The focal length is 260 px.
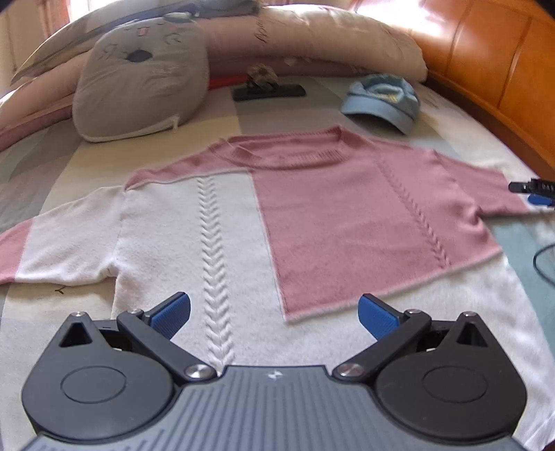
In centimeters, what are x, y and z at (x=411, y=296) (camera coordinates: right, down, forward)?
(12.6, 5.7, 20.9)

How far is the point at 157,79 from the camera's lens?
1.280ft

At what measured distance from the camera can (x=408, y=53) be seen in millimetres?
611

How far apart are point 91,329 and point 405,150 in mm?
449

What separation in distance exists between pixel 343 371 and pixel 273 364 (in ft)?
0.425

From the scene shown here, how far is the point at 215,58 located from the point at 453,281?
0.682 m

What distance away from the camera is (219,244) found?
249 mm

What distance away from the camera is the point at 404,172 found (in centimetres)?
33.4

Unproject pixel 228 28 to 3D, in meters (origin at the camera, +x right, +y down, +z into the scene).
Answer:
(-0.117, -0.516, 0.492)

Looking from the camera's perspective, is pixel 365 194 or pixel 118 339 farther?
pixel 365 194

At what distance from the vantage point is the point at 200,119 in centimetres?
44.5

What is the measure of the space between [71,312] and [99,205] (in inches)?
6.16

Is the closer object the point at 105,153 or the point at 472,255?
the point at 472,255

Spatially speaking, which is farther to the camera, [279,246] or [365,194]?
[365,194]

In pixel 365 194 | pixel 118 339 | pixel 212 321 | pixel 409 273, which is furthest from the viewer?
pixel 365 194

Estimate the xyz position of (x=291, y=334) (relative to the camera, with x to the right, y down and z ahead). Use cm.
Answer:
(1.3, 7.8, 19.0)

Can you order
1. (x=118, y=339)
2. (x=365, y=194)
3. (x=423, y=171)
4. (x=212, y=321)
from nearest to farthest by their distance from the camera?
(x=118, y=339)
(x=212, y=321)
(x=365, y=194)
(x=423, y=171)

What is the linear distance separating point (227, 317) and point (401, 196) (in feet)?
0.812

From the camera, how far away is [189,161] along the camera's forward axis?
1.111 ft

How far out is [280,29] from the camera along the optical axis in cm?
52.0

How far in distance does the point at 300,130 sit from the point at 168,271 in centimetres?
31.1

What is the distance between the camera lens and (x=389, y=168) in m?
0.339

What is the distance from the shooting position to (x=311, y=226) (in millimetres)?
262
